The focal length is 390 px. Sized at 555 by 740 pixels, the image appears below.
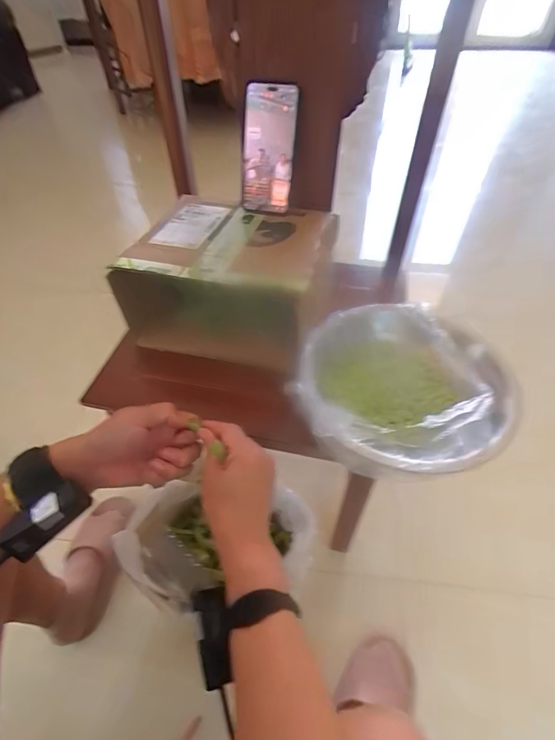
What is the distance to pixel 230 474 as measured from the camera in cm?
35.4

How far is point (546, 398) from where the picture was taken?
1.133m

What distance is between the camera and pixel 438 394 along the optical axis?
0.450 meters

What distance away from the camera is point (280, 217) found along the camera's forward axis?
0.575m

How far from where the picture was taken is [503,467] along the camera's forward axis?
880 mm

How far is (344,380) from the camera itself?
0.495 m

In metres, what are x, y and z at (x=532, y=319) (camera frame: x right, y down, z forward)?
(0.867, -0.170, 1.327)

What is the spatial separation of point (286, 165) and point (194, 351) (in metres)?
0.298

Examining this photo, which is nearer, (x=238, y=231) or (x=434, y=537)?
(x=238, y=231)

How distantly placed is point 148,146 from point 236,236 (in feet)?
1.021

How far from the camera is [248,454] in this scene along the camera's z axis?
1.176 feet

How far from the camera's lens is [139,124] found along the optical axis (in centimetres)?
70.4

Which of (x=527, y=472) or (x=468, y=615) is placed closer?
(x=468, y=615)

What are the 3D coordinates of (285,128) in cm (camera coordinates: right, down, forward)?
(1.1, -33.6, 54.2)

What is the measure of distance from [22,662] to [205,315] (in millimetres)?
686

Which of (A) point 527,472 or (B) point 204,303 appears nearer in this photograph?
(B) point 204,303

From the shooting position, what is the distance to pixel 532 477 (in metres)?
0.862

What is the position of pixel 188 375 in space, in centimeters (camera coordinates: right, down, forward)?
(-12.4, 0.8, 54.3)

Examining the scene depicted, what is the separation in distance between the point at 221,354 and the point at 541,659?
71.7cm

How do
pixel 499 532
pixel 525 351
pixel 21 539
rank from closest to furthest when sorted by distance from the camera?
pixel 21 539
pixel 499 532
pixel 525 351

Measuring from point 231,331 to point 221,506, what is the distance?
9.85 inches

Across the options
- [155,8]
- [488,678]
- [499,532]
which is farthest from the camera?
[499,532]

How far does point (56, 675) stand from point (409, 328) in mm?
836
